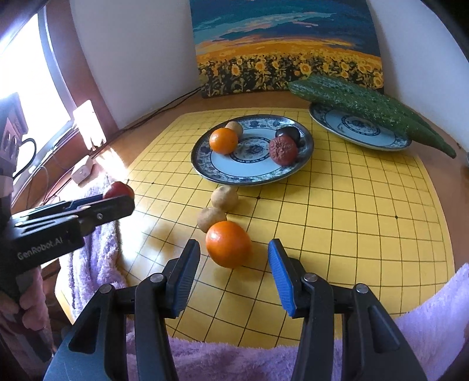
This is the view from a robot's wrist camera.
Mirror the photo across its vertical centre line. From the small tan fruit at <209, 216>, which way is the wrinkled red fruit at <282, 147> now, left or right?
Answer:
Left.
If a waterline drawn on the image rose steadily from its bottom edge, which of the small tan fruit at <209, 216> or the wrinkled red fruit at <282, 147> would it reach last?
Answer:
The wrinkled red fruit.
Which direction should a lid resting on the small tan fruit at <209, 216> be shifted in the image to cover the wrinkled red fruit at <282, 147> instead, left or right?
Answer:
Right.
